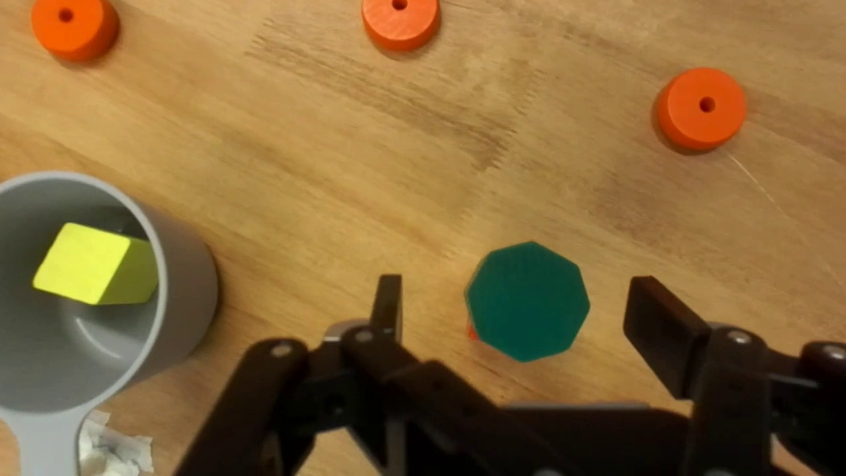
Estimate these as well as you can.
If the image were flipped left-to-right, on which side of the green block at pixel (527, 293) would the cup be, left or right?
right
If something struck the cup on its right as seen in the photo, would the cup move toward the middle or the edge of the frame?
the edge
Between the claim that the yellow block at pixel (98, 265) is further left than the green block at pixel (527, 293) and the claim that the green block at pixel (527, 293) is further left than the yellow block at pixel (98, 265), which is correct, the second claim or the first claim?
the first claim
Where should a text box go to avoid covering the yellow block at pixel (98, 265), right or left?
right
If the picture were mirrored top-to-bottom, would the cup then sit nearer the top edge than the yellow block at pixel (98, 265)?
yes
